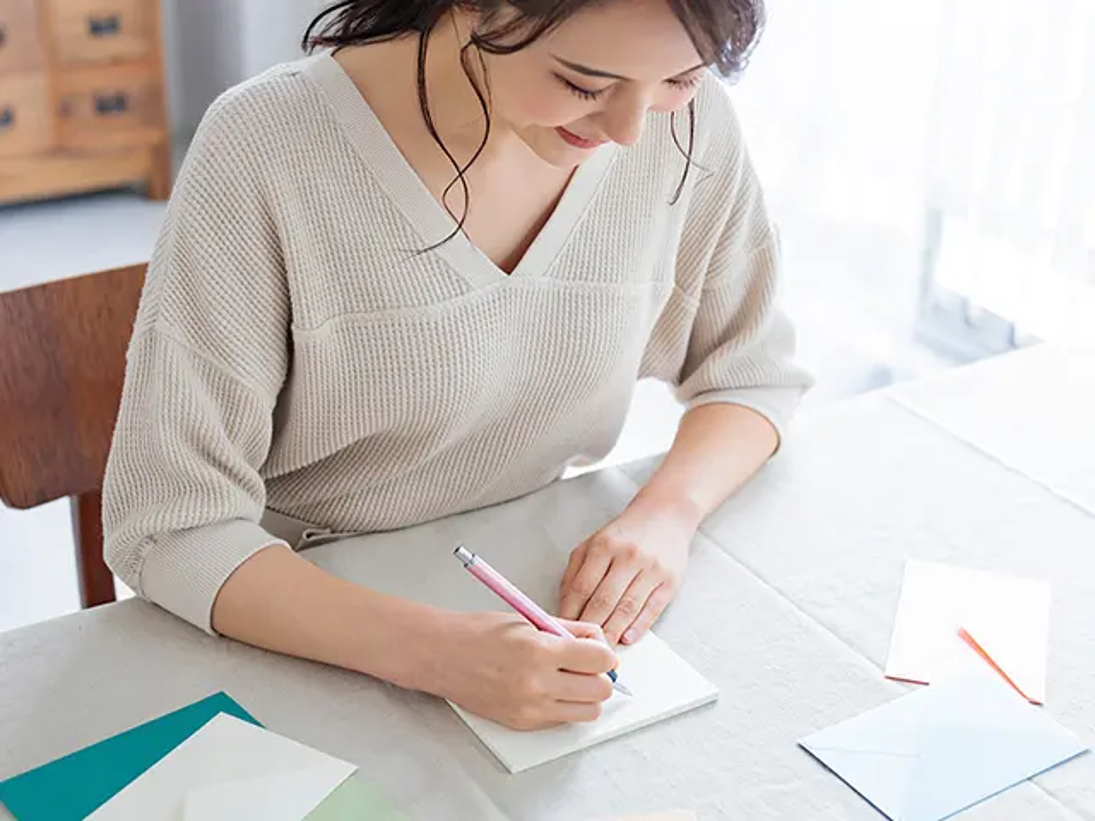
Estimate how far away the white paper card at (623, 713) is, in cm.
96.9
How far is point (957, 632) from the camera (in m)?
1.073
